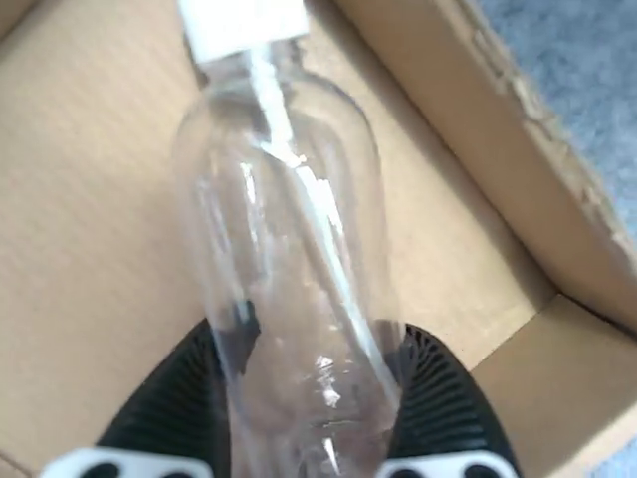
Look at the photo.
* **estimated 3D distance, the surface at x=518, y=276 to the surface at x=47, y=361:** 5 in.
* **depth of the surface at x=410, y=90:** 4 in.
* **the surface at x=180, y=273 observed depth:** 4 in.
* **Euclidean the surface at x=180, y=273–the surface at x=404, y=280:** 2 in.
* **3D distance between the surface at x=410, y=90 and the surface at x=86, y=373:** 4 in.
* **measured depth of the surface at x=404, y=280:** 4 in.
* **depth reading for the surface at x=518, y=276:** 4 in.
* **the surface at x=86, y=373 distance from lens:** 5 in.
